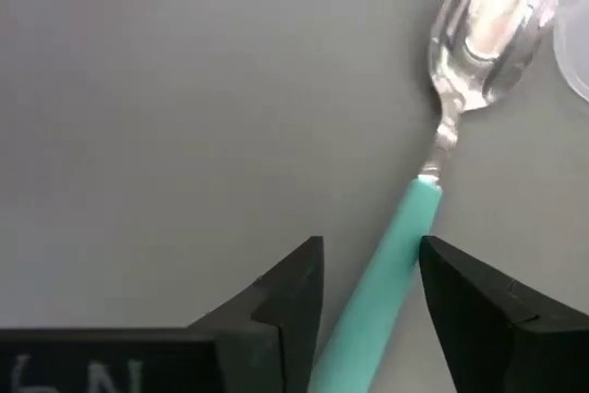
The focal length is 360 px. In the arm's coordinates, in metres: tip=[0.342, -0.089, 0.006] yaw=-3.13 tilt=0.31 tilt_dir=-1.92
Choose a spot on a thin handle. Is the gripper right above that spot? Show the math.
Thin handle: at (350, 358)
Where the gripper would land: (378, 249)
Error right in the picture ≈ -0.009 m
Error up in the picture ≈ -0.033 m
Picture right, in the arm's axes = (cos(yaw), sin(yaw)) = (cos(-3.13), sin(-3.13)) = (-1.000, -0.012)
Picture up, in the arm's axes = (-sin(yaw), cos(yaw)) = (0.012, -1.000)
Move = error right × picture right + error up × picture up = -0.009 × (-1.000, -0.012) + (-0.033) × (0.012, -1.000) = (0.009, 0.033) m
New position = tip + move = (0.342, -0.089) + (0.009, 0.033) = (0.351, -0.056) m
Distance to move = √(0.009² + 0.033²) = 0.034 m
Lined up (within 0.02 m)? 0.034 ≥ 0.02, so no
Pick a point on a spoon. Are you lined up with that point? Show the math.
Spoon: at (488, 32)
Where the gripper would land: (378, 249)
Error right in the picture ≈ 0.041 m
Error up in the picture ≈ 0.074 m
Picture right, in the arm's axes = (cos(yaw), sin(yaw)) = (cos(-3.13), sin(-3.13)) = (-1.000, -0.012)
Picture up, in the arm's axes = (-sin(yaw), cos(yaw)) = (0.012, -1.000)
Move = error right × picture right + error up × picture up = 0.041 × (-1.000, -0.012) + 0.074 × (0.012, -1.000) = (-0.040, -0.074) m
New position = tip + move = (0.342, -0.089) + (-0.040, -0.074) = (0.302, -0.163) m
Distance to move = √((-0.040)² + (-0.074)²) = 0.084 m
Lined up (within 0.02 m)? 0.084 ≥ 0.02, so no
